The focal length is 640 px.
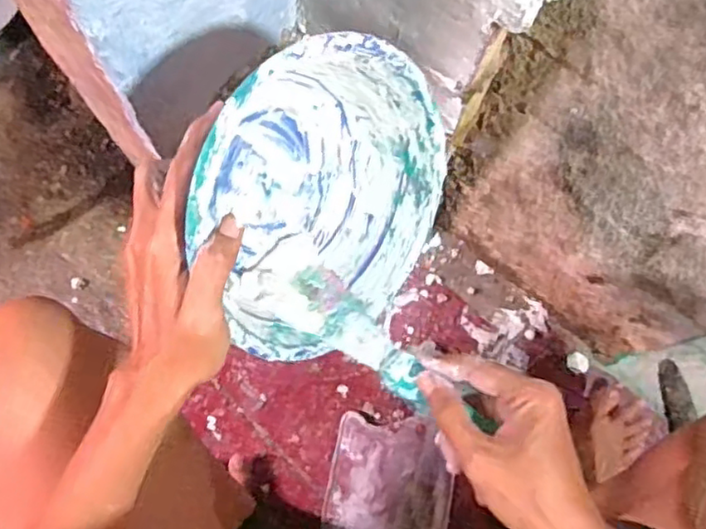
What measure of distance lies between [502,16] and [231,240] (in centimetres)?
21.7

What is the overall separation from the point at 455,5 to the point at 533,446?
0.888 feet

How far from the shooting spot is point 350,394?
0.81 meters

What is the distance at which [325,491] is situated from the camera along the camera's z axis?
0.79m

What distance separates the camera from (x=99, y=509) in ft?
1.16

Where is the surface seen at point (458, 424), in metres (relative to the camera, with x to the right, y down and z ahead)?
(0.059, 0.090, 0.384)

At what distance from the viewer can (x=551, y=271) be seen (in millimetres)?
737

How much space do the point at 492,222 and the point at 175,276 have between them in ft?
1.60

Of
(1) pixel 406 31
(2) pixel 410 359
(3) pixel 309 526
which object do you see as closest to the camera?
(2) pixel 410 359

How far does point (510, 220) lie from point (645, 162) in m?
0.24

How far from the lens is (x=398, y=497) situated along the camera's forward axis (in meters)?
0.79

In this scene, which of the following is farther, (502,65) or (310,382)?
(310,382)

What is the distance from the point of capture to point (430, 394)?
0.40m

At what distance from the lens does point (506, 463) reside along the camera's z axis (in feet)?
1.23

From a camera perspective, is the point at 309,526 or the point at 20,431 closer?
the point at 20,431

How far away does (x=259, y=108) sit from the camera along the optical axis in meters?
0.39

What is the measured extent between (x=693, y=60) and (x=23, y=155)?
2.820 ft

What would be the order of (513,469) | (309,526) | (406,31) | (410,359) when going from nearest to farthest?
(513,469), (410,359), (406,31), (309,526)

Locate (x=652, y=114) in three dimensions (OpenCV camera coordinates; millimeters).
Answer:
(199, -102, 440)

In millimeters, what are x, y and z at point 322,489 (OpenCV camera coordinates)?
(-40, 264, 790)

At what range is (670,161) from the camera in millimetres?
463

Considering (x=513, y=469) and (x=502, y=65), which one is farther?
(x=502, y=65)

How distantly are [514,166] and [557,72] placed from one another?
145 mm
